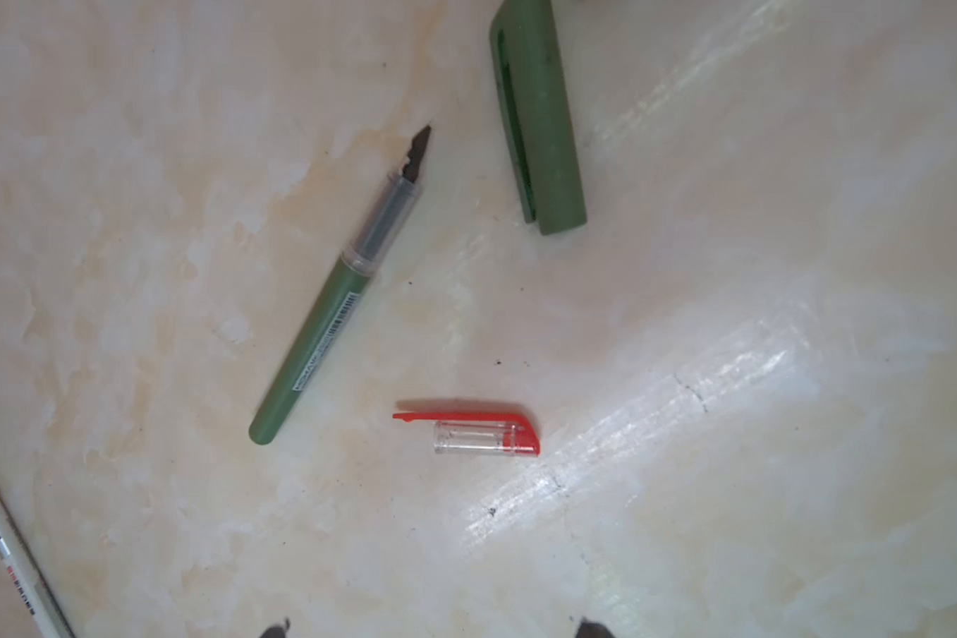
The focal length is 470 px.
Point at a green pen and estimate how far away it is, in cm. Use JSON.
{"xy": [362, 257], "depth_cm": 14.9}
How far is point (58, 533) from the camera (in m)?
0.249
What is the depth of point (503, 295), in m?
0.151
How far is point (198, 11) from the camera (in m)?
0.148
